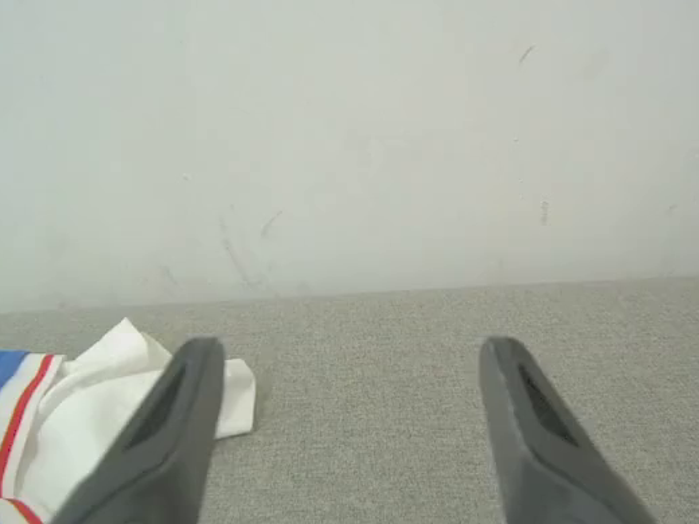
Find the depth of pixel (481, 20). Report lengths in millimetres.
About 462 mm.
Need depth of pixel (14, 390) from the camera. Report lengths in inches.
About 12.6 in.
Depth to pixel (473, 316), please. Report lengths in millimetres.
About 401 mm.
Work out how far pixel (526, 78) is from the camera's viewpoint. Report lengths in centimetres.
About 48.3 cm.
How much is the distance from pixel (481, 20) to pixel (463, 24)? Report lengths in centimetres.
About 1.3 cm.
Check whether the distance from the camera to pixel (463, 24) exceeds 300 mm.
Yes.
